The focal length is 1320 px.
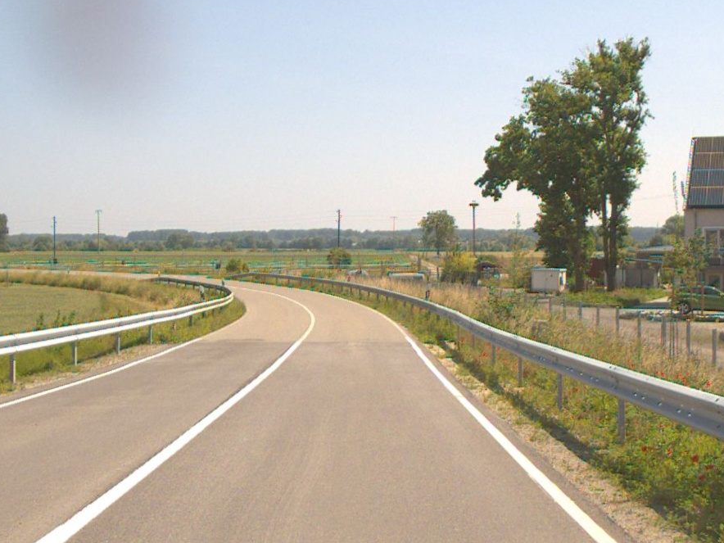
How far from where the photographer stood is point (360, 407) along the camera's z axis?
17.0 m

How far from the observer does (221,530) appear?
824 centimetres

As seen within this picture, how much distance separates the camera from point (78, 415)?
15.7m

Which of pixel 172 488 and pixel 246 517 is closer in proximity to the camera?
pixel 246 517

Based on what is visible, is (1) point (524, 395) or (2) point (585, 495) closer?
(2) point (585, 495)

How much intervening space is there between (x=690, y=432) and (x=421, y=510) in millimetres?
3868

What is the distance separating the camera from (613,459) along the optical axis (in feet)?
39.1

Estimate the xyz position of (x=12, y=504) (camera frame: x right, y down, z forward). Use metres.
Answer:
(-2.41, 1.53, 9.05)

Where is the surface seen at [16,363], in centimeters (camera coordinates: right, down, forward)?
(-628, 159, 2391)

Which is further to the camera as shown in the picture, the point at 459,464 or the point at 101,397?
the point at 101,397

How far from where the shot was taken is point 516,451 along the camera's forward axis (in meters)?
12.7

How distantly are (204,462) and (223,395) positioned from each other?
6.65 meters

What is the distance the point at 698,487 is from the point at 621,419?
381 cm

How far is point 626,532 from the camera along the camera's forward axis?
27.8ft

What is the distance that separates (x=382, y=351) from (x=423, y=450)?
1719 cm

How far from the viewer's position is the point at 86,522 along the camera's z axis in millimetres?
8694

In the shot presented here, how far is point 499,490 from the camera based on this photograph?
33.3ft

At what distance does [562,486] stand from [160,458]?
351 centimetres

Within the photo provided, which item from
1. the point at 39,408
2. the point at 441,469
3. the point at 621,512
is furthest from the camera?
the point at 39,408

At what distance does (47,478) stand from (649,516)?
459cm

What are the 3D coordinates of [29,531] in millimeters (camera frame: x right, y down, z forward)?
(-2023, 1510, 7984)

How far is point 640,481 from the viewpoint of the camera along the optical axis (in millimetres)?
10301

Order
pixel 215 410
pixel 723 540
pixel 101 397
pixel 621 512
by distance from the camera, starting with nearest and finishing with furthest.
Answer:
1. pixel 723 540
2. pixel 621 512
3. pixel 215 410
4. pixel 101 397
